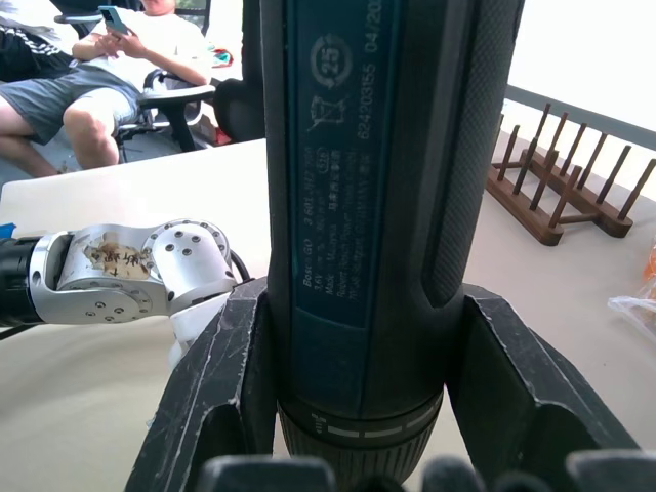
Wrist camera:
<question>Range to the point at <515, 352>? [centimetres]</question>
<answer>About 6 centimetres</answer>
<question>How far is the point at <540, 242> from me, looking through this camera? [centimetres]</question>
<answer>About 46 centimetres</answer>
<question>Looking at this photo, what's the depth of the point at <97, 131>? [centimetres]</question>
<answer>About 121 centimetres</answer>
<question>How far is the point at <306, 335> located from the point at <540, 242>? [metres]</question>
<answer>About 0.47 metres</answer>
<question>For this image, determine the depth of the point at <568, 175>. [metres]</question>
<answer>About 0.56 metres</answer>
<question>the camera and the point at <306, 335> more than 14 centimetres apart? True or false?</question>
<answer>False</answer>
